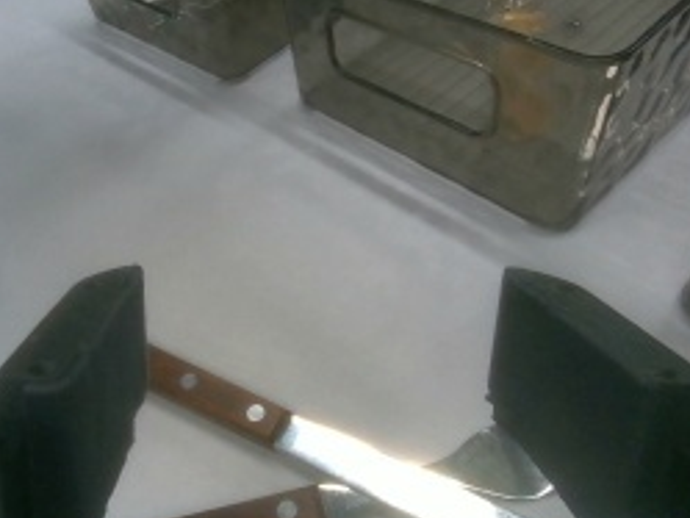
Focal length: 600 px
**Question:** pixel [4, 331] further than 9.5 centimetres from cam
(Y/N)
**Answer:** Y

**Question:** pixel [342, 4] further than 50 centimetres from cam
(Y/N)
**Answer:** N

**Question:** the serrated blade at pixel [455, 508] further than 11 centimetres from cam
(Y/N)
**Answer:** Y

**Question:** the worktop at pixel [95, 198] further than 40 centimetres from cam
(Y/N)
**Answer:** N

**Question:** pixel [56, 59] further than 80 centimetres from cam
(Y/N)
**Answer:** N

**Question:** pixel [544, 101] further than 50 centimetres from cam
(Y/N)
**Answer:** N

